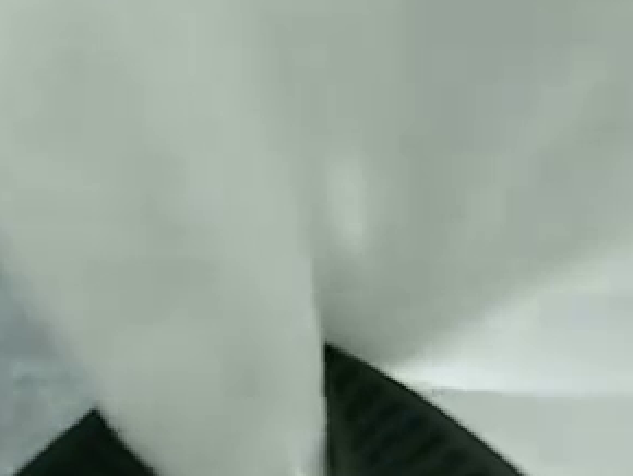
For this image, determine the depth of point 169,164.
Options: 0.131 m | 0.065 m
0.131 m

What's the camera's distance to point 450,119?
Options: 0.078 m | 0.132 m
0.132 m

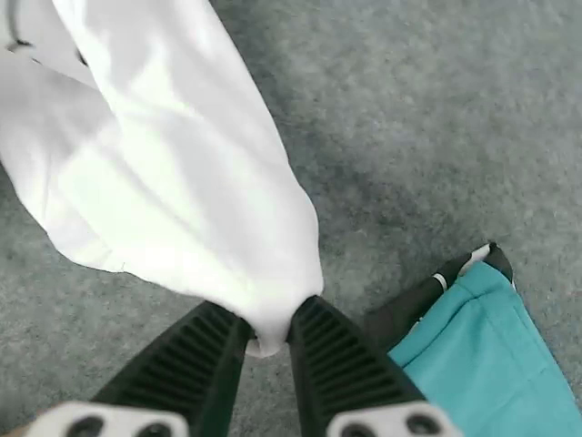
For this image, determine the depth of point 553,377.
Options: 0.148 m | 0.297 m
0.297 m

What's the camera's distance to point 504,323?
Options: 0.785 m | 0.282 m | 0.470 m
0.282 m

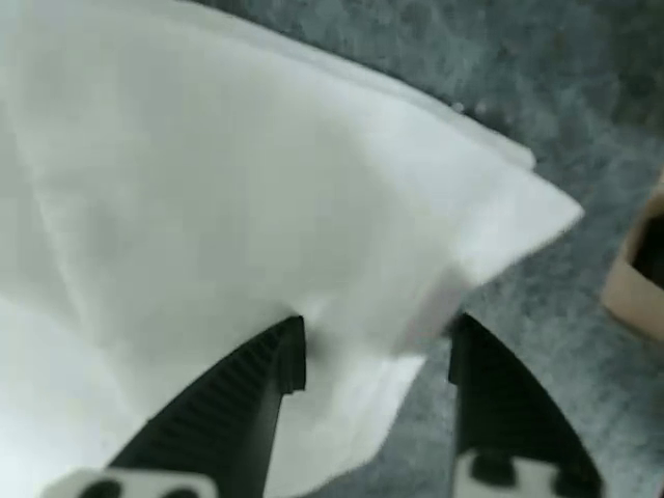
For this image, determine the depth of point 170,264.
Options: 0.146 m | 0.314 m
0.146 m

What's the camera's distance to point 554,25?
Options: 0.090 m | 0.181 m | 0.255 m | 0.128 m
0.090 m

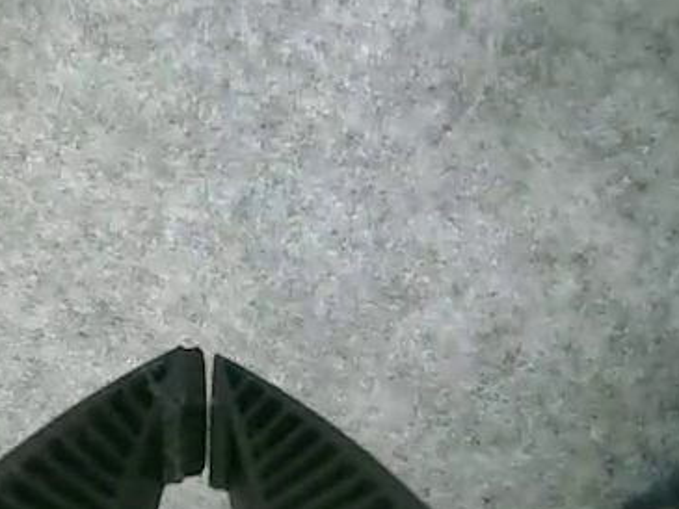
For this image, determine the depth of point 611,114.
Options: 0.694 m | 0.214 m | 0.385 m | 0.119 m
0.214 m

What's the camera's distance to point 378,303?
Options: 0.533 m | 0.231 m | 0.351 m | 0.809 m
0.231 m

